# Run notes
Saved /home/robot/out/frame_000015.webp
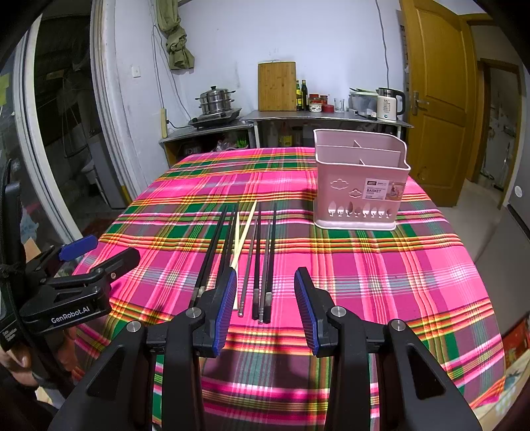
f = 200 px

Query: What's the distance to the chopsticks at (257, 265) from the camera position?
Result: Somewhere near 0.273 m.
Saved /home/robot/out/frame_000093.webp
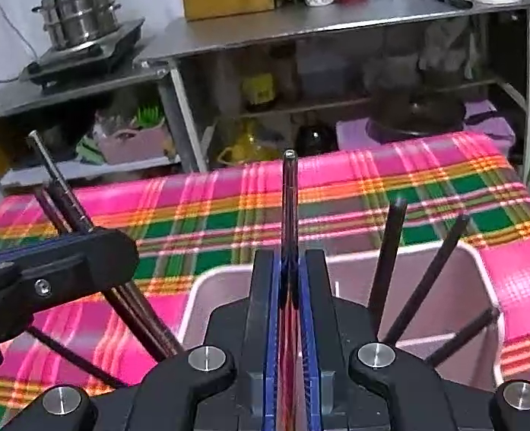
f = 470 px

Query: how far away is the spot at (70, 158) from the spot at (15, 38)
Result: ~0.581 m
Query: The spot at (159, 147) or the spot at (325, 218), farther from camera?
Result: My answer is the spot at (159, 147).
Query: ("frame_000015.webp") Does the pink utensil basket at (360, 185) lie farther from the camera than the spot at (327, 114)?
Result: No
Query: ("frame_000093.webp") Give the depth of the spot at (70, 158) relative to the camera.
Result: Roughly 1.442 m from the viewpoint.
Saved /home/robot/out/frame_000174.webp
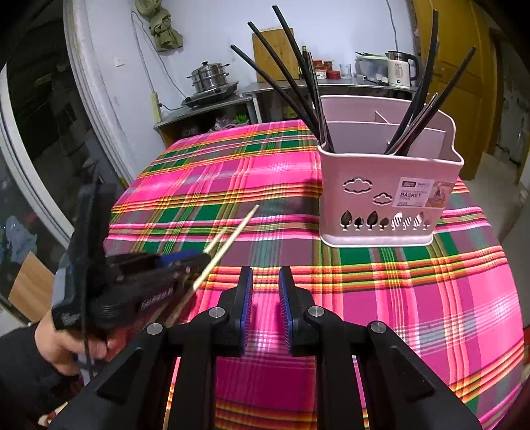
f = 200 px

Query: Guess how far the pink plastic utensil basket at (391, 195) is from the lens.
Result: It's roughly 0.157 m from the lens.
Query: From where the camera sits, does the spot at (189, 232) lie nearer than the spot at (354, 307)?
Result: No
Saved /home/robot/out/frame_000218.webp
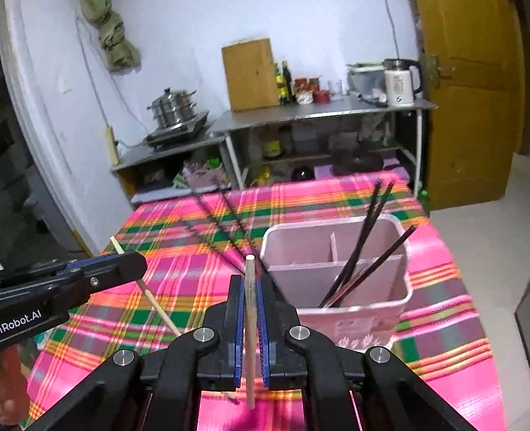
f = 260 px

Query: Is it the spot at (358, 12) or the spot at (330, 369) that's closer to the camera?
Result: The spot at (330, 369) is in front.
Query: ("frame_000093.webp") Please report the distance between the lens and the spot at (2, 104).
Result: Around 1.294 m.
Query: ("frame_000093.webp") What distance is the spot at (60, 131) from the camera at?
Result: The spot at (60, 131) sits about 1.452 m away.
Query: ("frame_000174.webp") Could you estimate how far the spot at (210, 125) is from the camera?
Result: Approximately 1.339 m.
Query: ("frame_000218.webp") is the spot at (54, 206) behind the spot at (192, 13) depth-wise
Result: Yes
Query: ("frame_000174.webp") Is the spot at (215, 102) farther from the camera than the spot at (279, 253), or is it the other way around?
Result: The spot at (215, 102), it's more distant.
